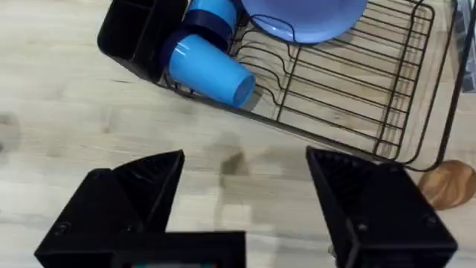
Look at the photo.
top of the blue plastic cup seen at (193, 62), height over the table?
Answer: approximately 0.112 metres
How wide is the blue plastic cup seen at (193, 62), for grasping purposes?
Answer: approximately 0.062 metres
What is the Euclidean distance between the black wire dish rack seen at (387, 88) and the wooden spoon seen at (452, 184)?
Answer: approximately 0.174 metres
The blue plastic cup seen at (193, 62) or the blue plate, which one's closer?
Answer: the blue plastic cup
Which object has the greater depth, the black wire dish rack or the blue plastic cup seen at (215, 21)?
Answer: the black wire dish rack
